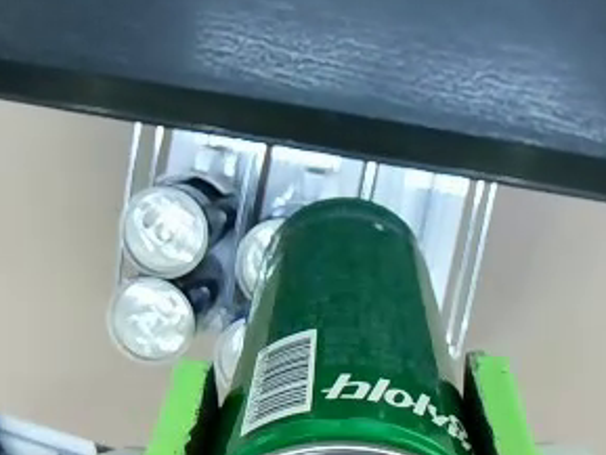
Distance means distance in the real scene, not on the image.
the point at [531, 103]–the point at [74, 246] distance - 37cm
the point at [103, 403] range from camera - 58cm
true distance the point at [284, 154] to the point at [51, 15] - 22cm
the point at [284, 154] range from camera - 53cm
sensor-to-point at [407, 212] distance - 53cm
